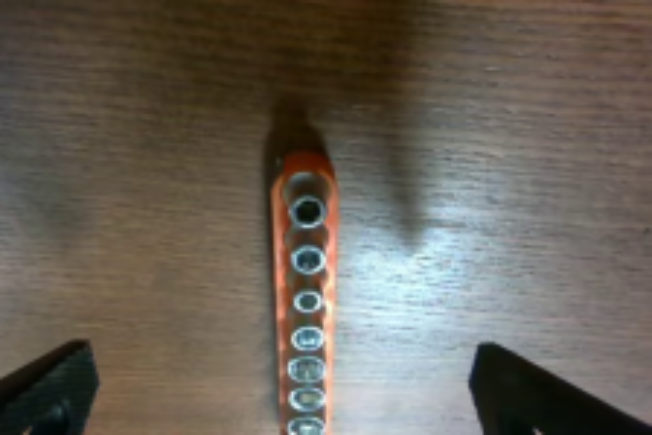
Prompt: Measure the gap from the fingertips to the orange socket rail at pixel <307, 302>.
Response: approximately 1.6 centimetres

